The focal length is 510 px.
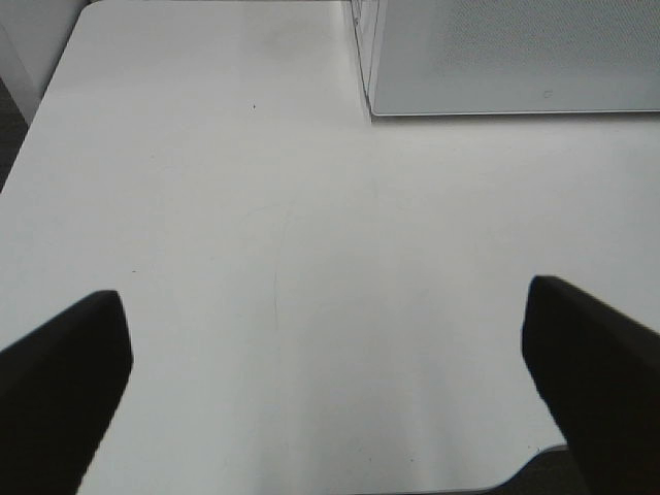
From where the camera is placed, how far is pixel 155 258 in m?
0.440

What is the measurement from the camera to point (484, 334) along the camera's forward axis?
0.403m

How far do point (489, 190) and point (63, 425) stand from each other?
0.458 m

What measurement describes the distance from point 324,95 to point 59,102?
0.962 feet

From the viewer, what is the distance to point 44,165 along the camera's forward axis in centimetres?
50.7

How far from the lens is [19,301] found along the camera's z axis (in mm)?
411

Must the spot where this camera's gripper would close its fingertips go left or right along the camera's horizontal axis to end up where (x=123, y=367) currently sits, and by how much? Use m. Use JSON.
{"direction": "left", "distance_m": 0.047}

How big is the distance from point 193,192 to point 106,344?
0.391 m

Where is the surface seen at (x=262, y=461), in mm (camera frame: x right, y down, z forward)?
(-44, 157, 341)

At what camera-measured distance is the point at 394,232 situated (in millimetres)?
464

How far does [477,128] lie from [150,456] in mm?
438

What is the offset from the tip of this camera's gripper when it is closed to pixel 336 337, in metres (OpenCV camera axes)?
(0.007, 0.056, 0.277)

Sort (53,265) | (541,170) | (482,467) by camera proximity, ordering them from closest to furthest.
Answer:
(482,467), (53,265), (541,170)

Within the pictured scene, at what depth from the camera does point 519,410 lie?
1.210 ft

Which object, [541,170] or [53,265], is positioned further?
[541,170]

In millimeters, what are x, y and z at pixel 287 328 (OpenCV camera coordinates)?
(-32, 82, 402)

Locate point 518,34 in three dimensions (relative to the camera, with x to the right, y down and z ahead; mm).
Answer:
(174, -174, 469)

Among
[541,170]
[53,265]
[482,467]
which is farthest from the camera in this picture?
[541,170]

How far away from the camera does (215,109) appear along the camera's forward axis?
56.6cm

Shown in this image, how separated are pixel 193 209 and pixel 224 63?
9.20 inches

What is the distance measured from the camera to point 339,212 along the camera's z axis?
0.477m

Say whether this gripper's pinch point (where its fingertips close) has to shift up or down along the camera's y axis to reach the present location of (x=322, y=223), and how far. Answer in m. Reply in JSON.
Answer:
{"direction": "up", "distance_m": 0.033}

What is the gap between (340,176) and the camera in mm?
506

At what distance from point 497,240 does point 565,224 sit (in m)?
0.069

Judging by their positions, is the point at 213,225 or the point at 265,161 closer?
the point at 213,225

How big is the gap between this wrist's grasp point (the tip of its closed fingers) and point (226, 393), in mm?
273

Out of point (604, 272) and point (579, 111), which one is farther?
point (579, 111)
